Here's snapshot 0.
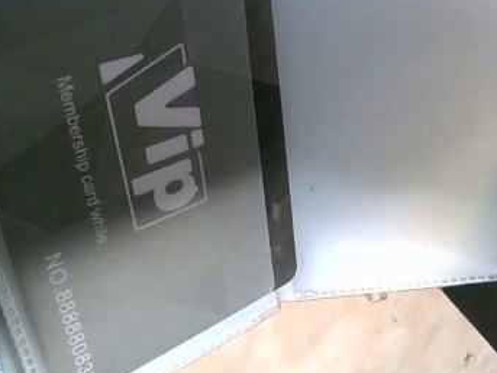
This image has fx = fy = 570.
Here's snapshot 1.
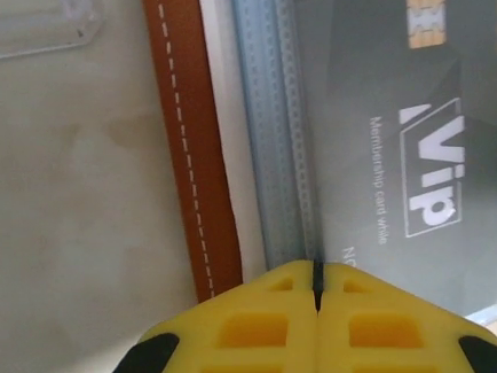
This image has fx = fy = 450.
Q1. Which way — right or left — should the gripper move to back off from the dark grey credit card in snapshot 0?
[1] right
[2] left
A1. [1] right

